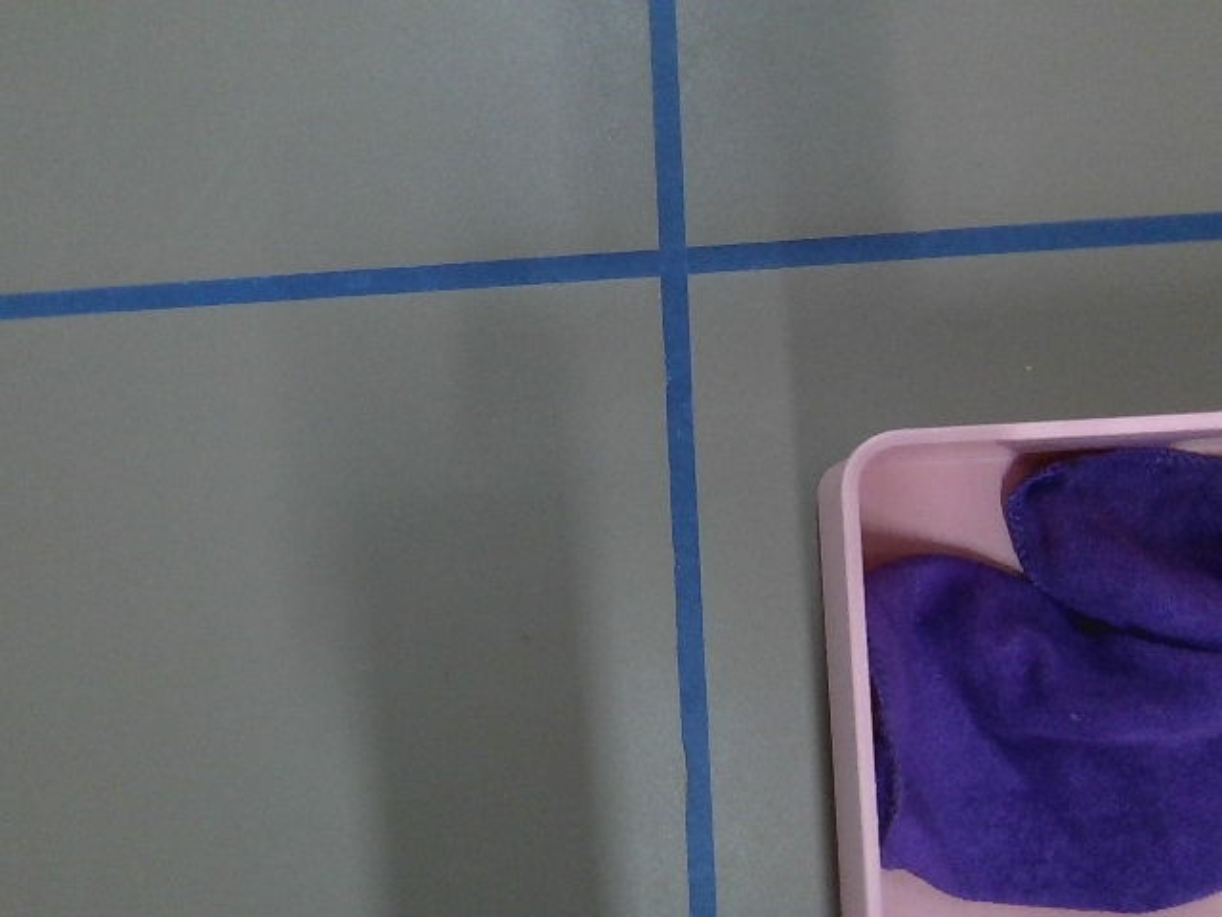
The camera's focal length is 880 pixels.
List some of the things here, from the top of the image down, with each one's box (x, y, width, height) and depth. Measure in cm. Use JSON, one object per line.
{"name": "pink plastic bin", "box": [819, 413, 403, 504], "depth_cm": 32.1}
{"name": "purple cloth", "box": [865, 449, 357, 462], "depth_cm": 28.8}

